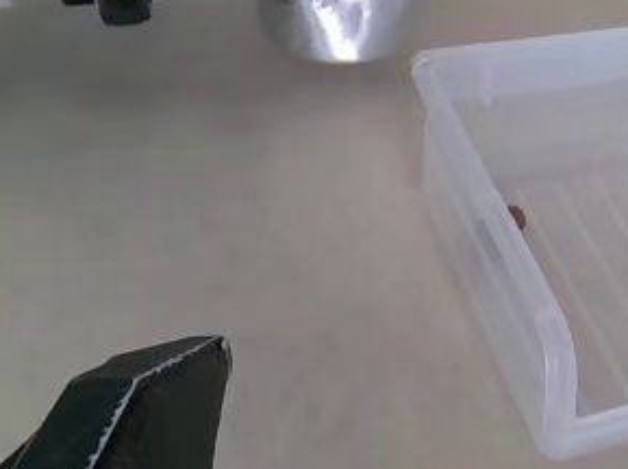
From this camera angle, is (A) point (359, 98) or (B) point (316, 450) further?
(A) point (359, 98)

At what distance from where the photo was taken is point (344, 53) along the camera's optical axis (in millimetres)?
271

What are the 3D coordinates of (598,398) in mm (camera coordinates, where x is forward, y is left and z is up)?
(204, -70, -40)

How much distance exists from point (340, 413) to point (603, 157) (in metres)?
0.13

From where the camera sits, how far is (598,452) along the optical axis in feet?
0.68

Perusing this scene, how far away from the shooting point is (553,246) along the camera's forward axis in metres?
0.24

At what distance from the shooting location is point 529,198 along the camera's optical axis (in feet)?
0.84

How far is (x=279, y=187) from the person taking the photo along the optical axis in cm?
26.1

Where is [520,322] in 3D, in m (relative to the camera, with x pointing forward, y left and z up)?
(0.191, -0.047, -0.020)

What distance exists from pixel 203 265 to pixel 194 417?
0.15 m

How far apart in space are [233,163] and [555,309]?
12.2 centimetres

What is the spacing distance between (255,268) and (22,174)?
0.07 m

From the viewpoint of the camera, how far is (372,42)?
0.888 ft

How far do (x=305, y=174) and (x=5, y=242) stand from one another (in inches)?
3.38

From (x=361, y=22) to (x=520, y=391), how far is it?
0.401 feet

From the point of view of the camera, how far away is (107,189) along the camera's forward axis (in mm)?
256

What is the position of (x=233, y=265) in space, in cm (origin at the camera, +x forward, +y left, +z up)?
(24.0, 2.2, -0.9)

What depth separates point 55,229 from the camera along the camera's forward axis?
0.24 meters

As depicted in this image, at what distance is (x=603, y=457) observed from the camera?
206mm
